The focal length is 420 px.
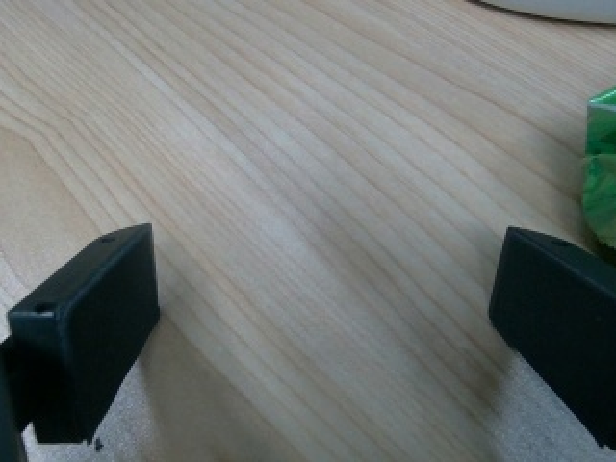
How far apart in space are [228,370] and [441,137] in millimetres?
90

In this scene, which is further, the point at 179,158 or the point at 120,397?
the point at 179,158

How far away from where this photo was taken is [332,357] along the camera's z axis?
0.096 meters

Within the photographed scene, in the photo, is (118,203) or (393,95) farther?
(393,95)

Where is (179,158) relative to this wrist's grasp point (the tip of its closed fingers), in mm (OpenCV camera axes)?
(-39, -28, 7)

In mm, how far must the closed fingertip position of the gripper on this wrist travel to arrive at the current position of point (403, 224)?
25

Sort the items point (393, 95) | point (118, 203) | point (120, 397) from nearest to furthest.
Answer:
point (120, 397), point (118, 203), point (393, 95)

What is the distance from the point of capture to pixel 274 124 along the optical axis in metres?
0.128

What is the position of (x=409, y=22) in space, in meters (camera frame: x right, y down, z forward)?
(0.036, -0.076, 0.153)

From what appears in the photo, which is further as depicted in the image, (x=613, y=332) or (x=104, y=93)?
(x=104, y=93)

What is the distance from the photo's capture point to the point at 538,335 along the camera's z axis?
7.8cm

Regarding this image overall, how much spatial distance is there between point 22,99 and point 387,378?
13.8cm

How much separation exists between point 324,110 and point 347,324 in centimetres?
6.7

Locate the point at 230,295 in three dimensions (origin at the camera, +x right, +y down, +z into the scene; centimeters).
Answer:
(-1.9, 1.6, 10.2)

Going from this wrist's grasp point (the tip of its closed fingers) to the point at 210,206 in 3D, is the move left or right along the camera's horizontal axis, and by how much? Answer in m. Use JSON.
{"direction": "left", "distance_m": 0.028}

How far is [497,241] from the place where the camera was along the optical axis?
112 mm

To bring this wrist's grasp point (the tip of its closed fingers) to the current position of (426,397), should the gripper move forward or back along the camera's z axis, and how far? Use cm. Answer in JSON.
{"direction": "back", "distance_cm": 1.9}

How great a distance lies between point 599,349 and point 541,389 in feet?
0.115

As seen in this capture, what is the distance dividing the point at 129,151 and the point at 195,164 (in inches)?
0.81

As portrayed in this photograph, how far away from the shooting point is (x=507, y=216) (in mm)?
116

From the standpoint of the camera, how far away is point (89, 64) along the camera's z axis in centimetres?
13.7

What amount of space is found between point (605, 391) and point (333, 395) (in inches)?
1.93

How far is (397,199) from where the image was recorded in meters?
0.117

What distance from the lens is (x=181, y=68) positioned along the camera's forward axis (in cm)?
13.8

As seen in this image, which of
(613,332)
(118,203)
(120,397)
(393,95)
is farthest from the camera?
(393,95)

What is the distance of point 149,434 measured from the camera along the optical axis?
8.7cm

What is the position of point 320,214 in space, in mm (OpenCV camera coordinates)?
(3, -4, 113)
